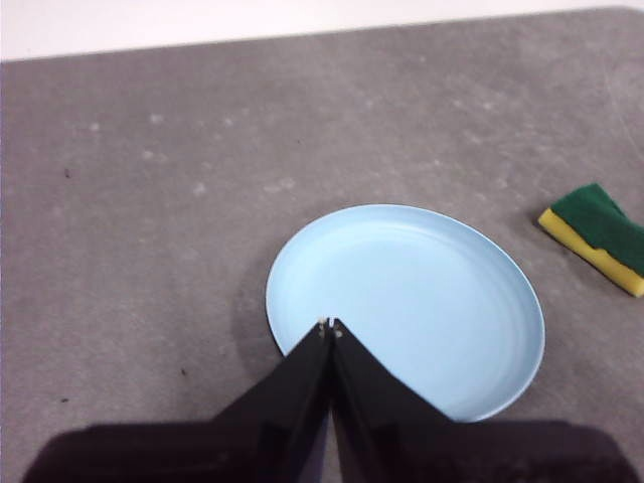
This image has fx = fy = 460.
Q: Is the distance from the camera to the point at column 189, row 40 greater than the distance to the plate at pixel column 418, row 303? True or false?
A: True
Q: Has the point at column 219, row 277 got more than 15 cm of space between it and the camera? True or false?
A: True
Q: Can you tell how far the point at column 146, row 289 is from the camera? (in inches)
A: Maybe 14.4 in.
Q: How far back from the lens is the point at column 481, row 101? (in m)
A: The point at column 481, row 101 sits about 0.628 m away.
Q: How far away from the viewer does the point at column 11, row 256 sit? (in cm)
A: Estimated at 37.9 cm.
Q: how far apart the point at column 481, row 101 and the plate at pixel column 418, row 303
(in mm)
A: My estimate is 383 mm.
